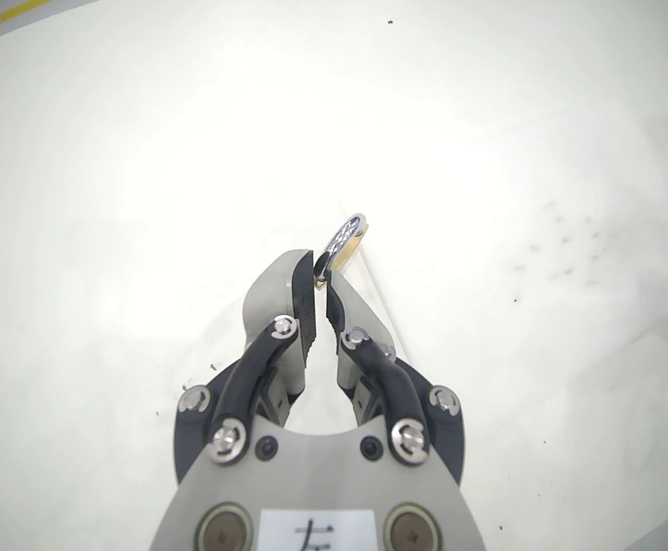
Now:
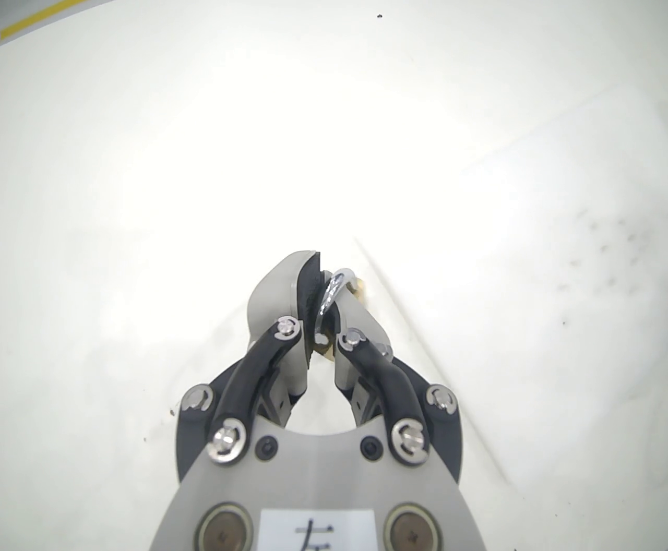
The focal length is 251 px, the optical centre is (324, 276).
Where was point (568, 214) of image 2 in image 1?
[554, 214]
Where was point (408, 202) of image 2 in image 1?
[402, 199]
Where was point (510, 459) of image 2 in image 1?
[494, 447]
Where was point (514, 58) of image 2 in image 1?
[508, 61]
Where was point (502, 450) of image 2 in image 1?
[487, 439]
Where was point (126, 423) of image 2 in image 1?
[121, 413]
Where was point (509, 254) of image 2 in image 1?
[497, 252]
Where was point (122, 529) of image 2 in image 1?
[116, 519]
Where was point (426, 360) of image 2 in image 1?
[416, 352]
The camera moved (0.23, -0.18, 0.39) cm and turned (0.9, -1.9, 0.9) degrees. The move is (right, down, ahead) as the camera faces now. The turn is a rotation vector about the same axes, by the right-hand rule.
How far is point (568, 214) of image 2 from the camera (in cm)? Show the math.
Same point in image 1: (554, 214)
Lens distortion: too large to triangulate
Depth: about 17.8 cm
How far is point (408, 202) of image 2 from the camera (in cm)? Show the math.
Same point in image 1: (402, 199)
Lens distortion: small
Without the rotation = (402, 199) rotated by (-0.9, 1.9, -0.9) degrees = (410, 201)
Shift in x = 410 - 408 = 2 px, too small to triangulate
Depth: about 17.8 cm
